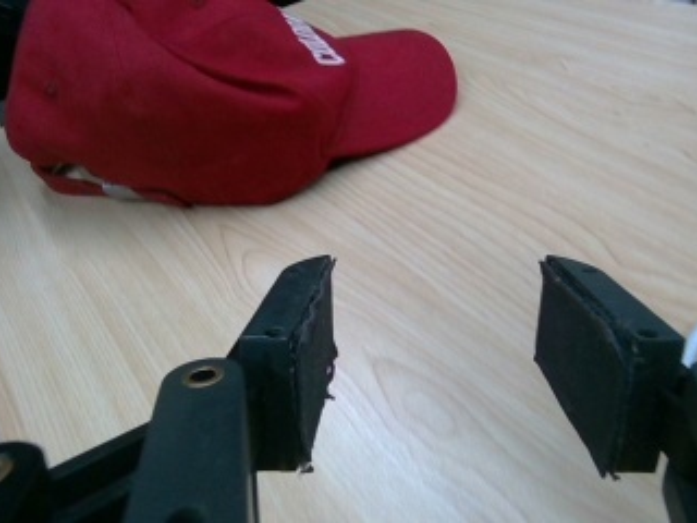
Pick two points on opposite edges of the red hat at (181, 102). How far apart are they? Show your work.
True size: about 26.6 cm
Endpoints: (7, 102), (454, 102)
Apparent size = 454 - 7 = 447 px
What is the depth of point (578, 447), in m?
0.168
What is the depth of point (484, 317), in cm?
21.1
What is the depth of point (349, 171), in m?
0.296
